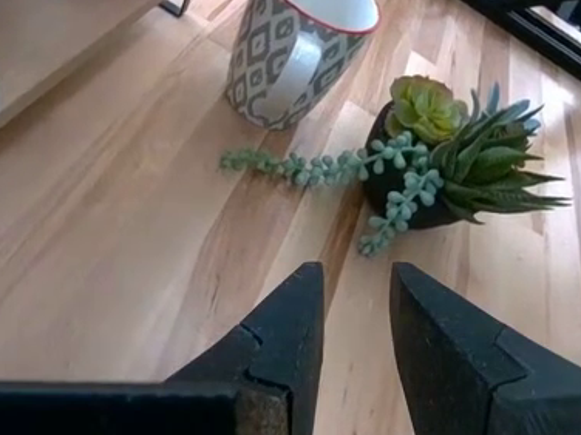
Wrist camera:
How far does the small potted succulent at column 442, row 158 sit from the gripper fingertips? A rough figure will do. 23 cm
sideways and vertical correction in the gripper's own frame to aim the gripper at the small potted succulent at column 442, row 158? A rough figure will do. right 7 cm / down 3 cm
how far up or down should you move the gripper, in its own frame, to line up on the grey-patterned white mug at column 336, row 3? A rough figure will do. up 6 cm
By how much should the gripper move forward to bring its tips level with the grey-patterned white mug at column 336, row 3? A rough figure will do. 28 cm
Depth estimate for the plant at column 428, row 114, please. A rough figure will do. 34 cm
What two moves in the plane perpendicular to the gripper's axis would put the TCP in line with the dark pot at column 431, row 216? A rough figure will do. right 7 cm / down 7 cm
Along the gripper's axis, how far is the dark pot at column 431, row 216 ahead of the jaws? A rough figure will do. 22 cm
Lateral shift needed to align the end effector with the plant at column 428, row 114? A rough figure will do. right 7 cm
